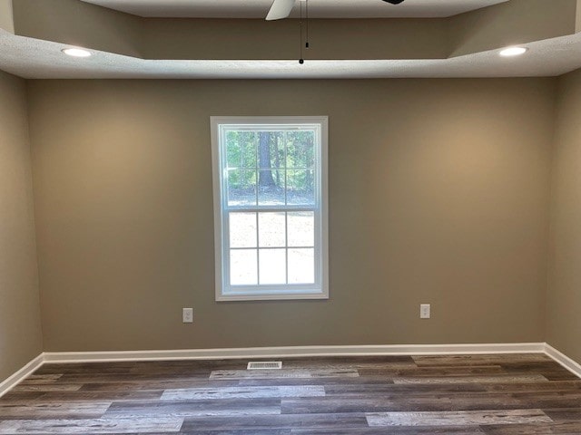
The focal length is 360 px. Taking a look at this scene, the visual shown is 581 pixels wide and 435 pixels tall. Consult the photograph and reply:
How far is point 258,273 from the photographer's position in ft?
10.4

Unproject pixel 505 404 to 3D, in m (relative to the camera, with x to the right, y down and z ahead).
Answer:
(1.46, 1.28, 2.43)

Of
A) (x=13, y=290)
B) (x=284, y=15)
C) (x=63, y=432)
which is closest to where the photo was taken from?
(x=284, y=15)

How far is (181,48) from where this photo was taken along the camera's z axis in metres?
2.45

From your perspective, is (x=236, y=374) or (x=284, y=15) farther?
(x=236, y=374)

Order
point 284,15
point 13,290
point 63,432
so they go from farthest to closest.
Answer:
1. point 13,290
2. point 63,432
3. point 284,15

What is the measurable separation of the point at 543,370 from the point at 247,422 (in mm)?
2388

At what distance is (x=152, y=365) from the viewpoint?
9.80ft

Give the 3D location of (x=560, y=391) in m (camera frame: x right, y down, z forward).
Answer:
(1.95, 1.26, 2.58)

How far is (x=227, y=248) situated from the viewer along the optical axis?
3.11 metres

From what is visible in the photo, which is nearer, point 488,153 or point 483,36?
point 483,36

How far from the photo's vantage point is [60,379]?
2.80 m

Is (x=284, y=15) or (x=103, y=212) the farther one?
(x=103, y=212)

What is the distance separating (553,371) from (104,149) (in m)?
4.05

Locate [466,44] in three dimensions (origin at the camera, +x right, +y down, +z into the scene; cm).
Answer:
(119, -117, 241)

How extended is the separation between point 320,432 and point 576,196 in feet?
8.56

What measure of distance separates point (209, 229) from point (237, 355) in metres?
1.13

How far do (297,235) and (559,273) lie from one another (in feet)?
7.27

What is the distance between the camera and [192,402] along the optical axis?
2.48 m

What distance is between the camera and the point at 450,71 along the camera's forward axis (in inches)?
109

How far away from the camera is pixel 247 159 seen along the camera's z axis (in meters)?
3.09

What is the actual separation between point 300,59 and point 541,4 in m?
1.45

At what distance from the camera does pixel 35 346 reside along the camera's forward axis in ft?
9.74
